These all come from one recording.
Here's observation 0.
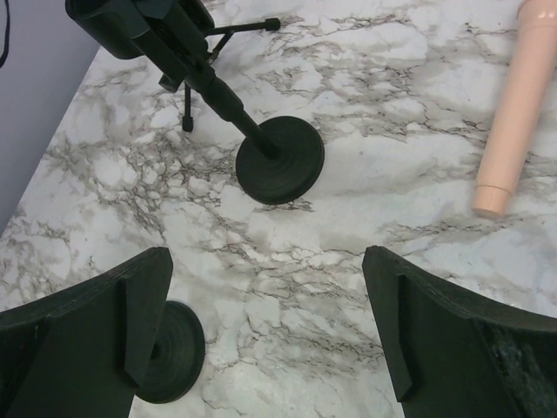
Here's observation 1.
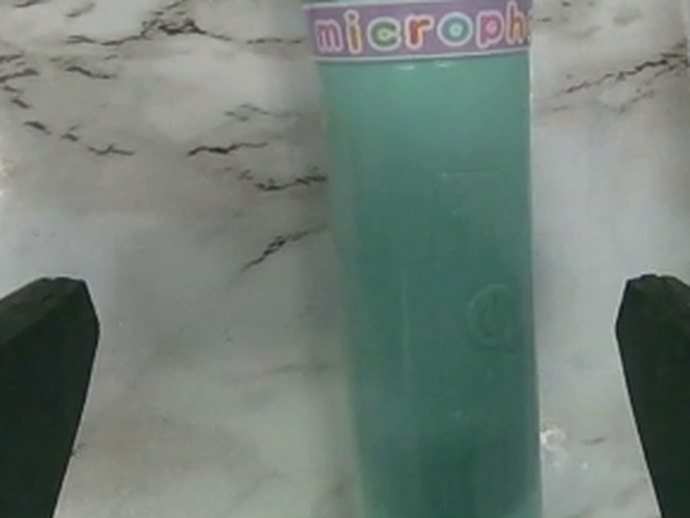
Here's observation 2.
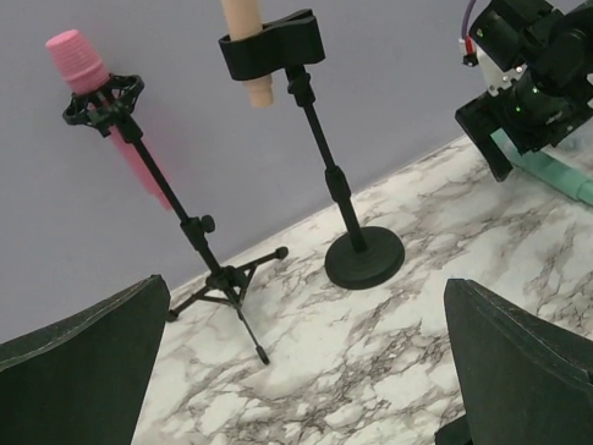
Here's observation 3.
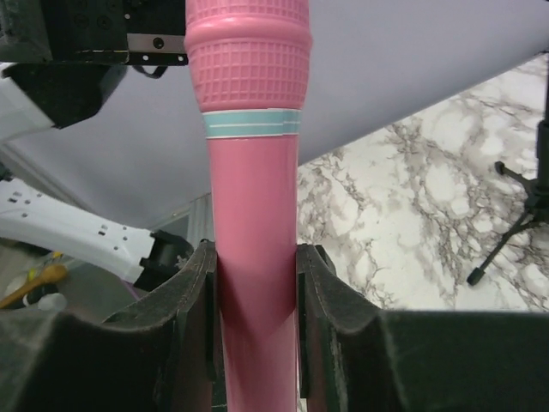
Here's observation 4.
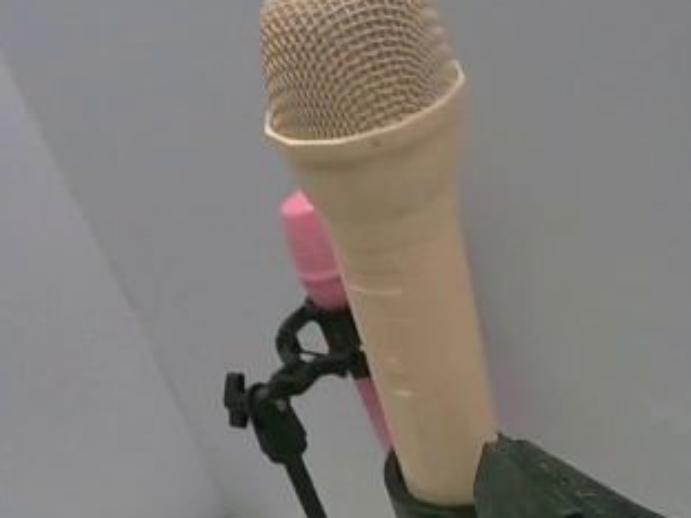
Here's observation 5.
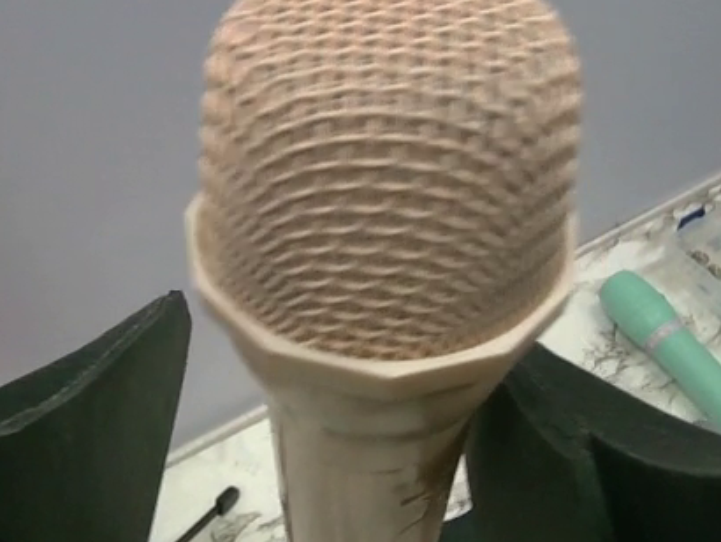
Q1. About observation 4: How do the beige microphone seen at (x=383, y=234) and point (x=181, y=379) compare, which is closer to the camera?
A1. The nearer one is the beige microphone seen at (x=383, y=234).

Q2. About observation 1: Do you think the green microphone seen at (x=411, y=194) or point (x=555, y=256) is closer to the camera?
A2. It looks like the green microphone seen at (x=411, y=194) is nearer.

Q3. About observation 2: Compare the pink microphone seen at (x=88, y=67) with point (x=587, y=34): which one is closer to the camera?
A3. Point (x=587, y=34), it seems.

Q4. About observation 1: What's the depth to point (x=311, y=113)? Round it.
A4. 17 cm.

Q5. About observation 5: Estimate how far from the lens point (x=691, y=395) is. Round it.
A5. That's 55 cm.

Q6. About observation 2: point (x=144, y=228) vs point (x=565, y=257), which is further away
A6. That would be point (x=144, y=228).

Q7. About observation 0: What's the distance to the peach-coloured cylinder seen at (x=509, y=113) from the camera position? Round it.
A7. Maybe 29 cm.

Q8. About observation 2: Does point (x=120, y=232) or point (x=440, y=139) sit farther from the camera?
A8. Looks like point (x=440, y=139).

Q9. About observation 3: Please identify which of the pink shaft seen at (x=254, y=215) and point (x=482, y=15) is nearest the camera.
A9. The pink shaft seen at (x=254, y=215) is in front.

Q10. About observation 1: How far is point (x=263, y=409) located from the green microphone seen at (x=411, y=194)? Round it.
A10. They're about 6 cm apart.

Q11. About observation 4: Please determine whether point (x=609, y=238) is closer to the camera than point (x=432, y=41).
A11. No

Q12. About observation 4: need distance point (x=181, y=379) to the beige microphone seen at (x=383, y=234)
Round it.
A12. That's roughly 61 cm.

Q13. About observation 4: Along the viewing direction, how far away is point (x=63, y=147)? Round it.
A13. Roughly 73 cm.

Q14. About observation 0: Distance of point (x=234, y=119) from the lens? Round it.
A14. About 32 cm.

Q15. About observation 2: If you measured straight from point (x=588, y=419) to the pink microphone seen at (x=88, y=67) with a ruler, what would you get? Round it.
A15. It comes to 56 cm.

